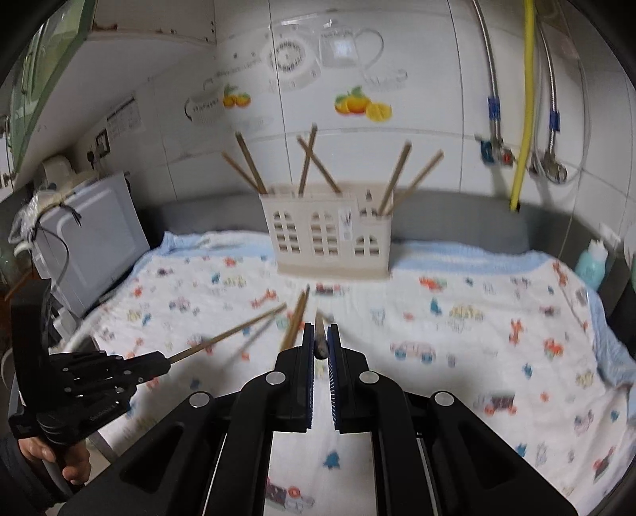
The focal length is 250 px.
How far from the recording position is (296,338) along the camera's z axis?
0.31 metres

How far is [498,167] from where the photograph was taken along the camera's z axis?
1.112 feet

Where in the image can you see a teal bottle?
(594,266)

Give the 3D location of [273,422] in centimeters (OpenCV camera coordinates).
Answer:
(-1.4, 4.9, 6.6)

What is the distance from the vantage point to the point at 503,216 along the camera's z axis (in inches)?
14.57

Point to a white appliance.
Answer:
(88, 246)

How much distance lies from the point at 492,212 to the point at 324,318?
0.37 m

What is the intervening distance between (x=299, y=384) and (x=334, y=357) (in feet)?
0.07

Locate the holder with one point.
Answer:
(330,234)

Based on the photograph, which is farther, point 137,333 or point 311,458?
point 137,333

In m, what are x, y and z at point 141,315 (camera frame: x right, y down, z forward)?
(-0.324, 0.085, 0.362)

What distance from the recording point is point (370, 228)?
13.23 inches

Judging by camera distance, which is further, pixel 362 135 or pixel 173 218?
pixel 173 218

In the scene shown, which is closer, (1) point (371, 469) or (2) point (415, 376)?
(1) point (371, 469)

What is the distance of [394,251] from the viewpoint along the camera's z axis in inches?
17.29

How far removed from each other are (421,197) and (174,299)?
491 millimetres

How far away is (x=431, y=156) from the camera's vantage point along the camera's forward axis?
0.37 metres

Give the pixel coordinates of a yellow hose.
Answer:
(528, 99)

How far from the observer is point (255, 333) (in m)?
0.32

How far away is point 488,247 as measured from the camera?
0.41m

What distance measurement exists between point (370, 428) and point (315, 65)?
485 millimetres
